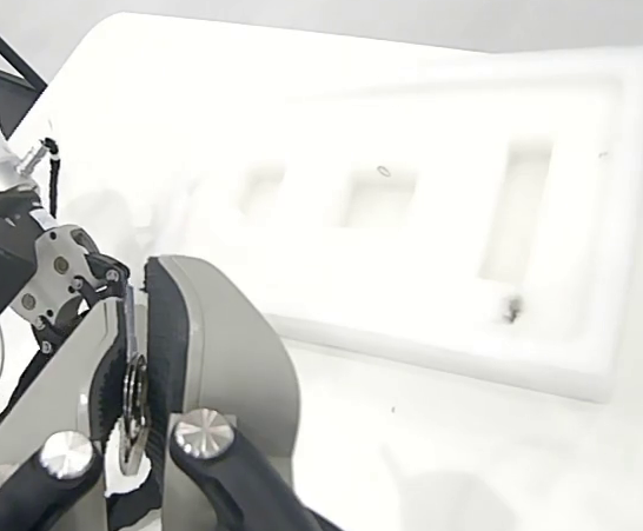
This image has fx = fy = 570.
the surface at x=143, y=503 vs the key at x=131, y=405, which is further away The surface at x=143, y=503
